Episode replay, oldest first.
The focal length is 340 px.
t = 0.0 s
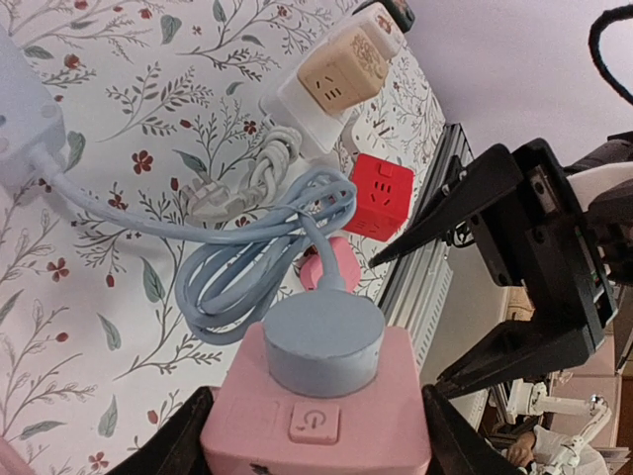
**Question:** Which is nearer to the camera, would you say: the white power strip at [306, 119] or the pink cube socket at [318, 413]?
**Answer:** pink cube socket

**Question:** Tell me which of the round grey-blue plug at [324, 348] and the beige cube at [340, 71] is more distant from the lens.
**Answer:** beige cube

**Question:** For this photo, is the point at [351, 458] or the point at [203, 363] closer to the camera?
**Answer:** point at [351, 458]

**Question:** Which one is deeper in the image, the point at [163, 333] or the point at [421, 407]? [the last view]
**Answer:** point at [163, 333]

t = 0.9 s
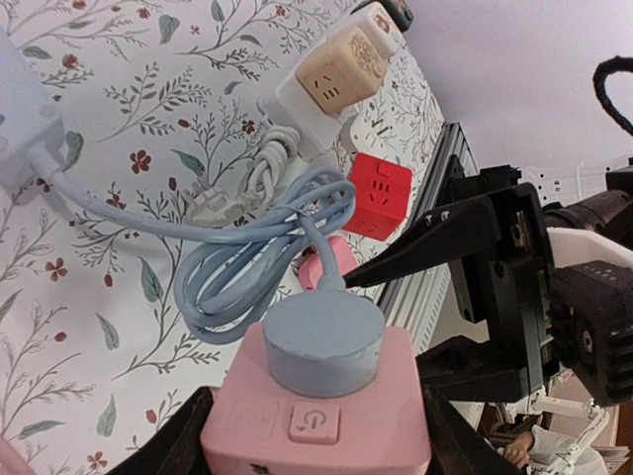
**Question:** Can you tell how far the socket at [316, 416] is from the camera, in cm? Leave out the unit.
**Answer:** 7.8

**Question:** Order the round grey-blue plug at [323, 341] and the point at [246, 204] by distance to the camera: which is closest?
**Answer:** round grey-blue plug at [323, 341]

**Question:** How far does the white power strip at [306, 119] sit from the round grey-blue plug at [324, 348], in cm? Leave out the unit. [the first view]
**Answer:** 24.6

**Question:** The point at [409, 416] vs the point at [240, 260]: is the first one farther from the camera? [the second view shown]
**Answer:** nope

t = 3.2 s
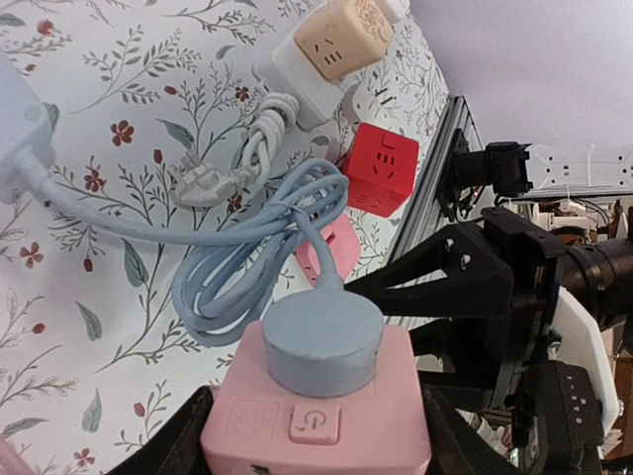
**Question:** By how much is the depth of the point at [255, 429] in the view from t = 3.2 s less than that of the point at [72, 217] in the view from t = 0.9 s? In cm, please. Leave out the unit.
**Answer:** 10.1

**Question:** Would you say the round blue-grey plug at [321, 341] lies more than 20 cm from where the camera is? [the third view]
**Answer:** nope

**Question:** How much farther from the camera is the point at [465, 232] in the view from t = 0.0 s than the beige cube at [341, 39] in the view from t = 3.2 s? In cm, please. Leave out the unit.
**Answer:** 35.7

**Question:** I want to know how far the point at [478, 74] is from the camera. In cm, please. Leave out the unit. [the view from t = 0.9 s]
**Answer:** 59.1

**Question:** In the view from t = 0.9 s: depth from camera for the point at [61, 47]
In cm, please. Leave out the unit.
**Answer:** 16.6

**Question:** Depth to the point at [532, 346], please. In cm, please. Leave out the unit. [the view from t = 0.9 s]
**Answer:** 12.9

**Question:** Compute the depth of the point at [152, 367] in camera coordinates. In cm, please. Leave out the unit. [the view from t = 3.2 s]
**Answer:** 19.3

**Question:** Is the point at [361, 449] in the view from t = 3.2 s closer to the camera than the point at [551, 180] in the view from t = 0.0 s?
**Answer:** yep

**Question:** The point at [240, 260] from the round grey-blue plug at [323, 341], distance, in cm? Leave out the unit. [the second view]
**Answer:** 10.5

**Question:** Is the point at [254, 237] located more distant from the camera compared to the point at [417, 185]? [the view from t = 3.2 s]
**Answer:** nope

